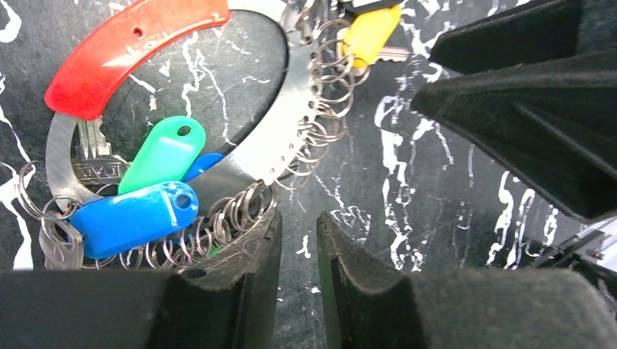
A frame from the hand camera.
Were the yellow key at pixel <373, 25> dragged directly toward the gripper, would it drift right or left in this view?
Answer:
left
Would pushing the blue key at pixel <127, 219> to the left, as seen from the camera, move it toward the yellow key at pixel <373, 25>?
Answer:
no
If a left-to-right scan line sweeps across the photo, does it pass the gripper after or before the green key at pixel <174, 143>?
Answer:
after
